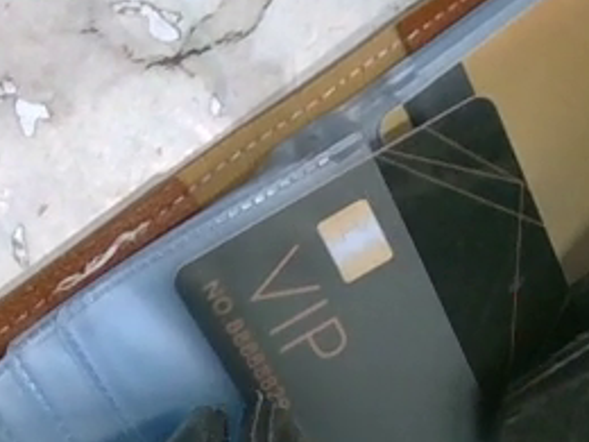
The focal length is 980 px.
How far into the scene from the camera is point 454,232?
0.16 metres

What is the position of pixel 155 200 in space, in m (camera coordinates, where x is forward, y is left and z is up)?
(0.146, 0.021, 0.003)

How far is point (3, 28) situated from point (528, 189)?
91mm

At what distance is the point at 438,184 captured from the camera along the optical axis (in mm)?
162

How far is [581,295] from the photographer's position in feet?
0.53

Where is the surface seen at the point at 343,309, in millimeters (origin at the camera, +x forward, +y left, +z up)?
(154, -8, -14)

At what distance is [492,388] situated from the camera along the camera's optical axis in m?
0.17

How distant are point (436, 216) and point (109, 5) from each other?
61 millimetres

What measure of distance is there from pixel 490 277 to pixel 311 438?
0.04 meters

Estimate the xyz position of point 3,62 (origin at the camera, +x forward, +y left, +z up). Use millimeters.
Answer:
(134, 39, 21)

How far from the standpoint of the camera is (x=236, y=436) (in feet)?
0.48

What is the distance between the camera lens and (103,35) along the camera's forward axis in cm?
14.0

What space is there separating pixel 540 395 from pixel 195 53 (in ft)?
0.24

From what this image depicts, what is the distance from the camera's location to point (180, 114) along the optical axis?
147mm

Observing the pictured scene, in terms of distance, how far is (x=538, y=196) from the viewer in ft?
0.57

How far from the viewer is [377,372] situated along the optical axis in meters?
0.16

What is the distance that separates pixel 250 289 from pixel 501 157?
0.05m

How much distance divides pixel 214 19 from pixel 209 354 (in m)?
0.05
